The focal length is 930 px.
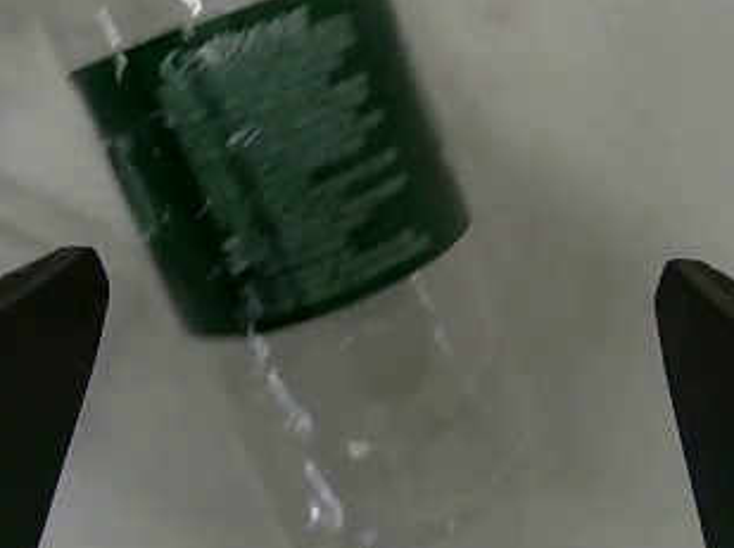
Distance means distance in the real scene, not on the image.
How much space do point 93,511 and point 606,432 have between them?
13.8 cm

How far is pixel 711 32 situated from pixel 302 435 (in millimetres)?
141

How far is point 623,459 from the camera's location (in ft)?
0.783

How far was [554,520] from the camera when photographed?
24.7 centimetres

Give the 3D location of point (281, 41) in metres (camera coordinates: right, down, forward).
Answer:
(-0.014, -0.038, 0.149)

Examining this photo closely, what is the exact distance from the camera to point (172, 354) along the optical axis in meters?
0.242

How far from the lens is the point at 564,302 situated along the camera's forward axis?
0.226m

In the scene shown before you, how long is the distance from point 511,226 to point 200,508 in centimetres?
11.4

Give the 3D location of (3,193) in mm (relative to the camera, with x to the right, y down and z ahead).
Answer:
(-89, -20, 232)

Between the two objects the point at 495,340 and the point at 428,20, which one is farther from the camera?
the point at 495,340

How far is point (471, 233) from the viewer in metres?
0.222

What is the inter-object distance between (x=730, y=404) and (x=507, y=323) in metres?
0.114

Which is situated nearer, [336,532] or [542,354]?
[542,354]

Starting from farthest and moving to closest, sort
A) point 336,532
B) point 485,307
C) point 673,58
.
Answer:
point 336,532 > point 485,307 > point 673,58

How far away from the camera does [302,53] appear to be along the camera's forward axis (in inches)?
5.89

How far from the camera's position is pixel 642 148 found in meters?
0.211

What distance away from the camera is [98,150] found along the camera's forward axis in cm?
22.6

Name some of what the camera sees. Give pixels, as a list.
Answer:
- dark-green-label bottle (260, 167)
